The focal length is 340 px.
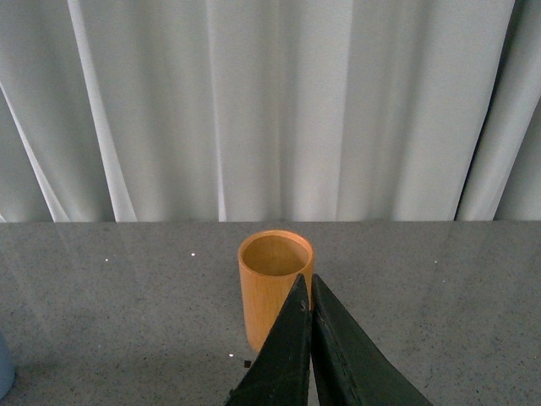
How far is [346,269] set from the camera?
0.535m

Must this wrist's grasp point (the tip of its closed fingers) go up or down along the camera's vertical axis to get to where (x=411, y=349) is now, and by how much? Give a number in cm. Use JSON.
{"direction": "down", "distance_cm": 15.2}

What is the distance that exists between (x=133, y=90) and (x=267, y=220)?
1.065 feet

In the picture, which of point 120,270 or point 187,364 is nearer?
point 187,364

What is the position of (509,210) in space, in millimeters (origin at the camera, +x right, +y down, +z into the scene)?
(469, 5, 656)

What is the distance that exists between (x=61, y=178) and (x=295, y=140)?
1.396ft

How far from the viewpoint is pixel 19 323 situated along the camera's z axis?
1.481 feet

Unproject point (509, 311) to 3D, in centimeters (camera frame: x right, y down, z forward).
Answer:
(32.9, 14.4, 46.0)

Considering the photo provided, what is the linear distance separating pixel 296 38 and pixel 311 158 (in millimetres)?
191

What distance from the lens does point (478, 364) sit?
15.42 inches

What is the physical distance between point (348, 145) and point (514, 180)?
1.101 ft

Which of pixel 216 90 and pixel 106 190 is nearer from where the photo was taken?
pixel 216 90

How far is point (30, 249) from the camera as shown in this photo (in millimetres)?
585

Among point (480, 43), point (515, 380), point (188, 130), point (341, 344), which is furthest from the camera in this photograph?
point (188, 130)

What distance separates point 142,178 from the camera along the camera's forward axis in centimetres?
60.8

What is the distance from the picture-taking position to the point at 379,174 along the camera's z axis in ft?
2.049

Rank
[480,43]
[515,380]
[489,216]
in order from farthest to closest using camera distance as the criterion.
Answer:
[489,216] > [480,43] > [515,380]

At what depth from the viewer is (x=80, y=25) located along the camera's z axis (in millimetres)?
453

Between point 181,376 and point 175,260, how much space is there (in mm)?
210

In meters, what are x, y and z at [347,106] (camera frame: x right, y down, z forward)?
(0.118, -0.159, 0.525)

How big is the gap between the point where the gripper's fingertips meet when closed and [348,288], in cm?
42.6

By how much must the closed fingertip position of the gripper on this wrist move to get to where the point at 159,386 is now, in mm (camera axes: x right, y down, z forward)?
(-133, 178, 273)

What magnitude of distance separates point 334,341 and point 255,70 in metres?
0.497

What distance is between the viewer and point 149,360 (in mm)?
401

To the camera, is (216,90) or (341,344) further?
(216,90)

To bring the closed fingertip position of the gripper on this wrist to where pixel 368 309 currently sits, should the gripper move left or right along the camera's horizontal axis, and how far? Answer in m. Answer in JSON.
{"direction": "right", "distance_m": 0.127}

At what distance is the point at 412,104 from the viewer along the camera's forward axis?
0.549 meters
